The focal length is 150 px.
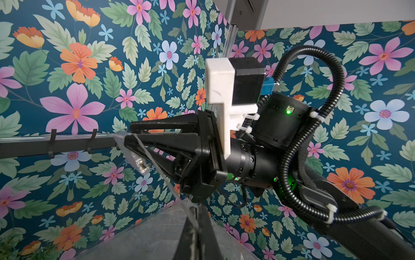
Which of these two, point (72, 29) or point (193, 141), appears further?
point (72, 29)

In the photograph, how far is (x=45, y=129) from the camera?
1.146 feet

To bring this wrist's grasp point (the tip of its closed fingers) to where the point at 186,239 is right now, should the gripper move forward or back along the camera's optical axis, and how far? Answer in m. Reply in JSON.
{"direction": "back", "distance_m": 0.028}

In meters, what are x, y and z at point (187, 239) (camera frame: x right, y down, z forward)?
(-0.006, 0.047, 0.067)

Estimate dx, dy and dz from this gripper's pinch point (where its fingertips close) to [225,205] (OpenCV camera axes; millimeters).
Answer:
(141, 348, 727)

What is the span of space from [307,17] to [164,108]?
69.2cm

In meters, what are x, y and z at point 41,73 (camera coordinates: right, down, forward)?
(-0.346, -0.118, 0.314)

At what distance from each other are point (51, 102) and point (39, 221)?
1.064 feet

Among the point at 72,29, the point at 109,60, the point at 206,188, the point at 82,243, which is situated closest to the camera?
the point at 206,188

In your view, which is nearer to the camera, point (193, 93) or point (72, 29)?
point (72, 29)

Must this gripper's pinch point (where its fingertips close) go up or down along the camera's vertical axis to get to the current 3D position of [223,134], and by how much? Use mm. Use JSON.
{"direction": "up", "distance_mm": 46}

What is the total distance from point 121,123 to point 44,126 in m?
0.173

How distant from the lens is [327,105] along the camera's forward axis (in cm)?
16.7

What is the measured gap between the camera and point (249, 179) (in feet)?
0.626

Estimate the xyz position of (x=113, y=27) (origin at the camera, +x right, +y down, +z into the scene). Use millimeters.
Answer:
(-227, -253, 377)

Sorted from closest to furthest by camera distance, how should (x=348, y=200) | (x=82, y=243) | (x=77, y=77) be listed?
(x=348, y=200) < (x=77, y=77) < (x=82, y=243)

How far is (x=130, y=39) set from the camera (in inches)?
16.31

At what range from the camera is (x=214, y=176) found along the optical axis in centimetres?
14.6

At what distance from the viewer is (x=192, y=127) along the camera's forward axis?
0.618 ft

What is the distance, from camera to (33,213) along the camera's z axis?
1.278 ft

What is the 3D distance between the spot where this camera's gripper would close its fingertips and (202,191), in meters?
0.066

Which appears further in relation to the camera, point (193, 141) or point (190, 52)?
point (190, 52)

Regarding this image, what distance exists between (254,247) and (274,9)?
3.578 ft

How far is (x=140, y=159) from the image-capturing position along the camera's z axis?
0.177m

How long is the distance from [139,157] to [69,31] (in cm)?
35.6

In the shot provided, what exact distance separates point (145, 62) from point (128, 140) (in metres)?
0.390

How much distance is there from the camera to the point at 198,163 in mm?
159
